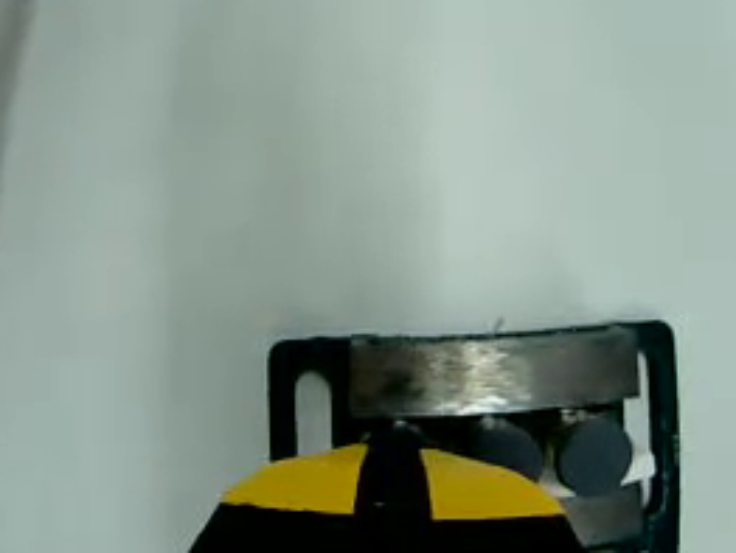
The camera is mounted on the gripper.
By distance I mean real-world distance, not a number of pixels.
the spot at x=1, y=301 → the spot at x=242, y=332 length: 10.4 cm.
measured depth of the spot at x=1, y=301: 20.8 cm.
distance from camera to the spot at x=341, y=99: 21.2 cm.
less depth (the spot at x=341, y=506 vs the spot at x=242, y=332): The spot at x=341, y=506.
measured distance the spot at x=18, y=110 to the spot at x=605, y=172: 24.2 cm.
